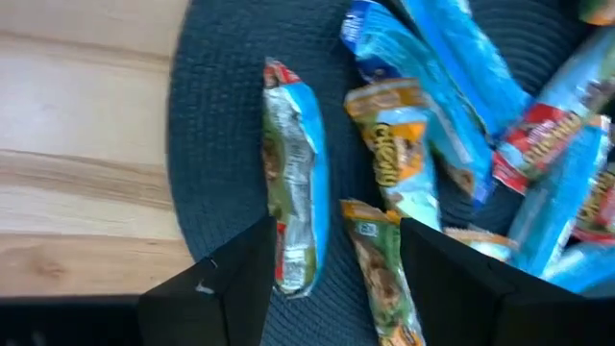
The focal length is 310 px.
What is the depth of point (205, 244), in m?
0.18
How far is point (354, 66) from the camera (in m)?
0.17
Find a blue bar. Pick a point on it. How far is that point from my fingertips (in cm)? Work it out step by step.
Where the fingertips would meet: pixel (339, 230), depth ~ 11.0 cm
Blue bar: pixel (293, 183), depth ~ 15.2 cm
Forward = object depth - fingertip depth = 15.2 - 11.0 = 4.2 cm
Right of the fingertips ~ -1.8 cm
Down from the fingertips ~ -1.6 cm
Distance = sqrt(forward**2 + right**2 + down**2) = sqrt(4.2**2 + (-1.8)**2 + (-1.6)**2) = 4.8 cm
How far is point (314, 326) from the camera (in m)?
0.21
